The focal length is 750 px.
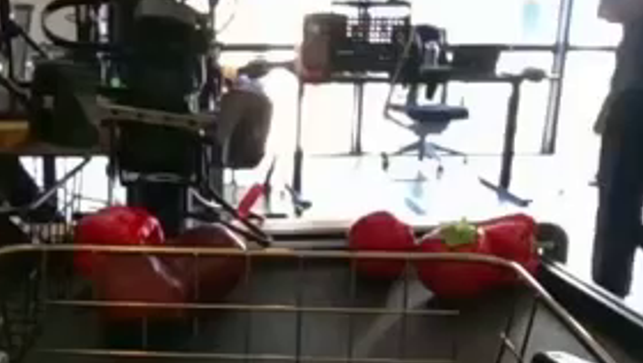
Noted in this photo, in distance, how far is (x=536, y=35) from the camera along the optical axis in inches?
156.78

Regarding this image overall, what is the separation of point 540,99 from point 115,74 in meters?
3.599

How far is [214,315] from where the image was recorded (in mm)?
636

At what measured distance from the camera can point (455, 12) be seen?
3907mm

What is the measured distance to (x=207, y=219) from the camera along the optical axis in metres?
0.722

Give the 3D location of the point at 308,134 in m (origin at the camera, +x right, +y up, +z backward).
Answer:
(-0.071, 0.211, -3.554)

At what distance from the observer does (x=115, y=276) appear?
583 millimetres

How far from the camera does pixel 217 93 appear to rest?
0.628m

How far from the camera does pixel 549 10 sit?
397.9 cm

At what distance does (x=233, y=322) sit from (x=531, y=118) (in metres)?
3.543

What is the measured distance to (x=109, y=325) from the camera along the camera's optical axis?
594 mm

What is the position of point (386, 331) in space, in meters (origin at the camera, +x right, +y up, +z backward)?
(0.053, -0.125, -0.622)

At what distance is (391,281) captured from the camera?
2.445ft

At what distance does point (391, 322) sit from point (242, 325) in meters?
0.127

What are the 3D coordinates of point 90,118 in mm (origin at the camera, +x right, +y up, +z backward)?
(-169, 46, -537)

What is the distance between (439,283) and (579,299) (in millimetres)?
117
